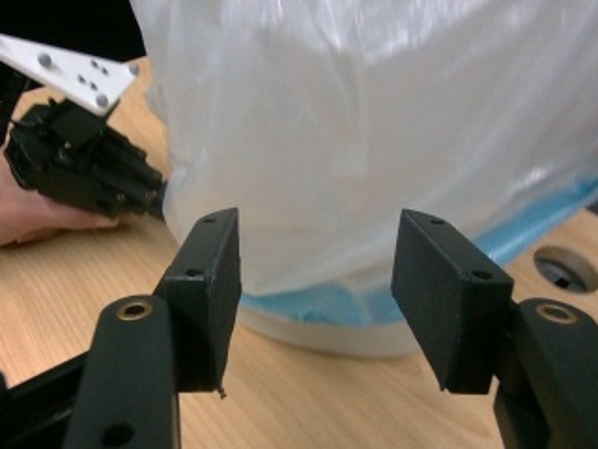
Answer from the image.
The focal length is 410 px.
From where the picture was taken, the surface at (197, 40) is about 12.4 cm away.
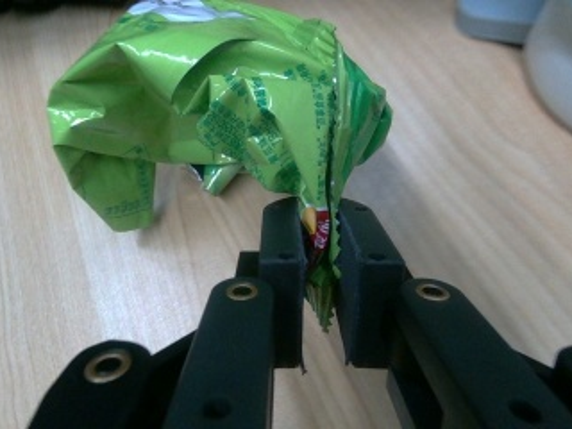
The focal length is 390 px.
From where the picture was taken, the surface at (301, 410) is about 12.3 cm away.
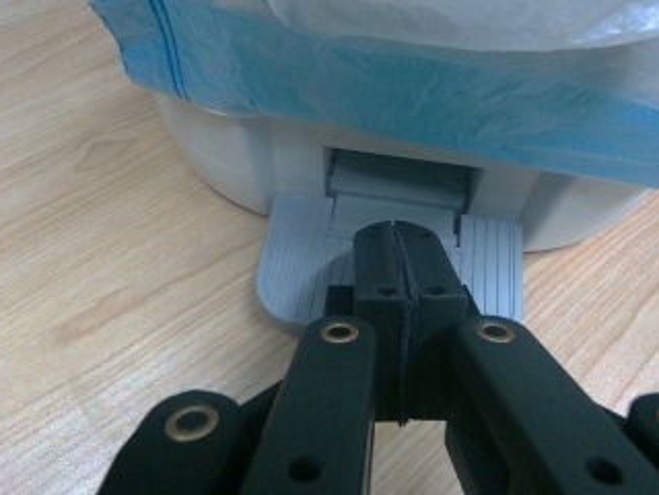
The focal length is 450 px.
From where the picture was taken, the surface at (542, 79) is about 7.4 cm away.
